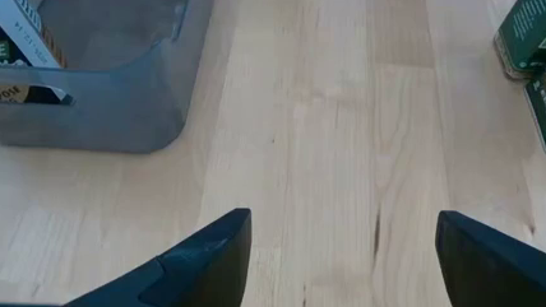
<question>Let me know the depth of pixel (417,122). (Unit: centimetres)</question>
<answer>~26.2 cm</answer>
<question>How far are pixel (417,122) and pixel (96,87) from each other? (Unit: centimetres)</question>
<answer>~18.8 cm</answer>
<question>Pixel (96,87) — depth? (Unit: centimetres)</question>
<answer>~18.6 cm</answer>
